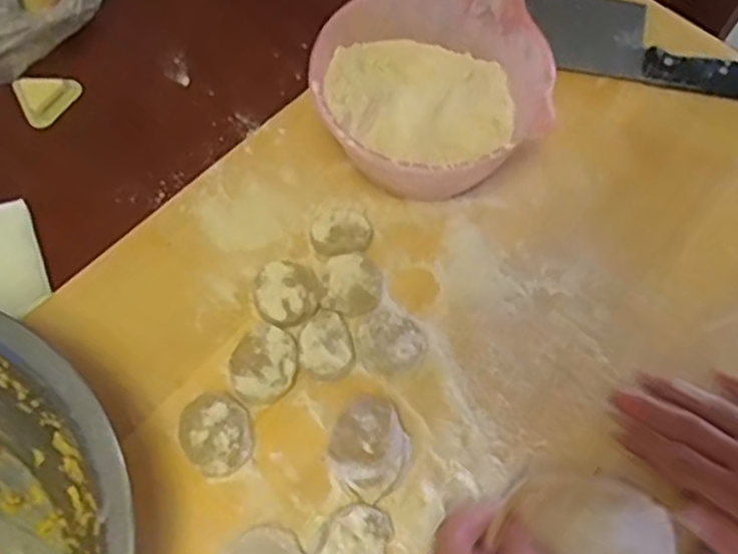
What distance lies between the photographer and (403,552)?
1.430ft

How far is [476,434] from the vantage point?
1.525 ft

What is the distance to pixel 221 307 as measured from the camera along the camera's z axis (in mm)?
502

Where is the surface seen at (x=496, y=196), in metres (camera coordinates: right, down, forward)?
(0.091, -0.058, 0.538)

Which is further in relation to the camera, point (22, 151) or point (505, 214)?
point (22, 151)

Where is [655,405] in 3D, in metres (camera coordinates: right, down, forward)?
(0.170, 0.077, 0.449)

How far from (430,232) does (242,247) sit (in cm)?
13.1

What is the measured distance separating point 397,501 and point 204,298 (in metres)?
0.183

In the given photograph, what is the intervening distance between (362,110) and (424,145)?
49 mm

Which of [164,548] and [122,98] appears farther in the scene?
[122,98]

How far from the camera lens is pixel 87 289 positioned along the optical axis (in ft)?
1.688

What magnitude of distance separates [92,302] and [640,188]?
1.284ft

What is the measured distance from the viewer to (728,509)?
40.8 cm

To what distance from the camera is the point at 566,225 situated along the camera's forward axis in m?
0.529

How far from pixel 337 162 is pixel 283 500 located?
0.236 m

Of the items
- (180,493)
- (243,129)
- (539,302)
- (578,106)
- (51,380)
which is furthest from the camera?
(243,129)

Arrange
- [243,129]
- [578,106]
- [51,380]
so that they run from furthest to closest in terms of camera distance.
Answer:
[243,129] → [578,106] → [51,380]

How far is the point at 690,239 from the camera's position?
529 mm

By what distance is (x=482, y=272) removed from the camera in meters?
0.513

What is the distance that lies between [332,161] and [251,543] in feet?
0.865

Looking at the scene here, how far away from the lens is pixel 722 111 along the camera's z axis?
22.21 inches

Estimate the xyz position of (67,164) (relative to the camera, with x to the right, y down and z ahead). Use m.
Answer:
(-0.241, -0.090, 0.602)
